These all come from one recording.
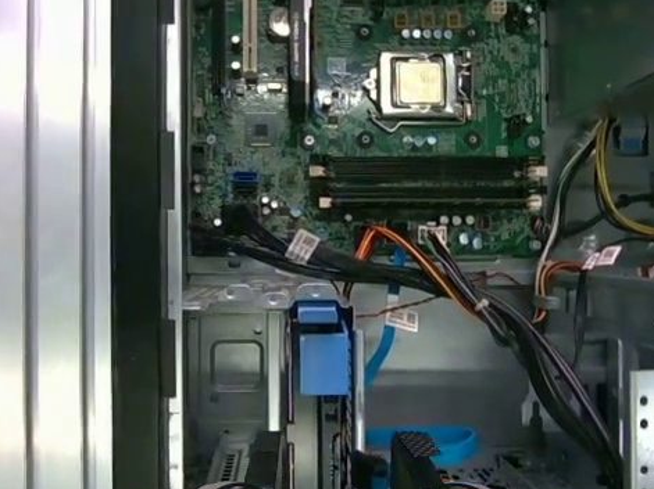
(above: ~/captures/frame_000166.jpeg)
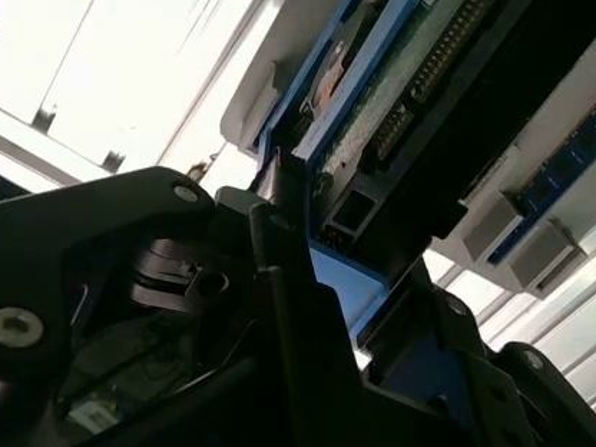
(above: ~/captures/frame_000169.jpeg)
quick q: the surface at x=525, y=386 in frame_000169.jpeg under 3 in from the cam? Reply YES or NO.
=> NO
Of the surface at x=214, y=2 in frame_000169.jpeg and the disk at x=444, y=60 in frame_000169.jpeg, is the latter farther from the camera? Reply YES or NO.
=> NO
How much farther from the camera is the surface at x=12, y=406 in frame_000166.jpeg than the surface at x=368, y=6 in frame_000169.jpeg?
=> 7.6 in
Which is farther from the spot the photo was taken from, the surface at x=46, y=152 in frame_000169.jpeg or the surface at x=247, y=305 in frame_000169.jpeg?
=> the surface at x=46, y=152 in frame_000169.jpeg
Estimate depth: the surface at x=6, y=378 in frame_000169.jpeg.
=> roughly 2.5 in
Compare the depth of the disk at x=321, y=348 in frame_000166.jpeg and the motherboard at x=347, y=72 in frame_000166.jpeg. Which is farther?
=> the motherboard
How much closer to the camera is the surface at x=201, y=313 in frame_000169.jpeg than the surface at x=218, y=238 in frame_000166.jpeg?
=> 8.8 in
